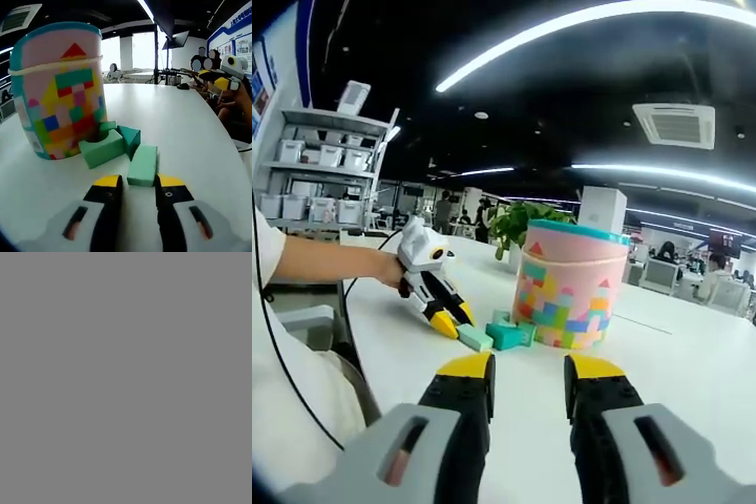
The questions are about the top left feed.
How much distance lies between the white counter at [186, 120] and the tall pink tub at [60, 89], point to point?
[a] 0.161 m
[b] 0.267 m
[c] 0.735 m
[d] 0.443 m
b
Of the two, the tall pink tub at [60, 89] and the white counter at [186, 120], which is closest to the camera?
[a] the white counter
[b] the tall pink tub
b
Report the depth difference of pixel [164, 146] with respect to pixel [179, 183].
[a] 0.054 m
[b] 0.032 m
[c] 0.093 m
c
Need the camera-distance difference: pixel [104, 79] minus pixel [99, 62].
[a] 1.383 m
[b] 2.731 m
b
